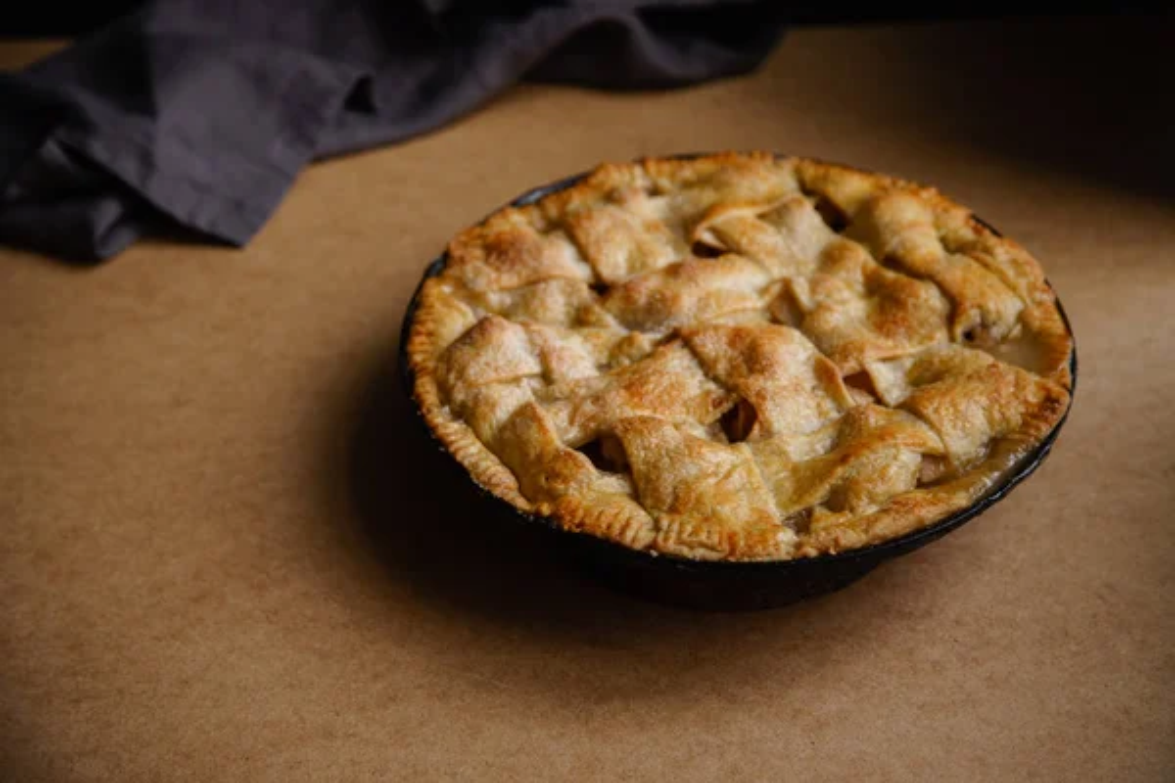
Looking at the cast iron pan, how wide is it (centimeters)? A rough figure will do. 21 centimetres
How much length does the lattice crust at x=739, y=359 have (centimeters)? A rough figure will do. 25 centimetres
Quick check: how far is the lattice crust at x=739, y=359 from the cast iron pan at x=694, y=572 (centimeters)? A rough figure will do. 10 centimetres
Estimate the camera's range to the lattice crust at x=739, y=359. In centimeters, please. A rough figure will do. 70 centimetres
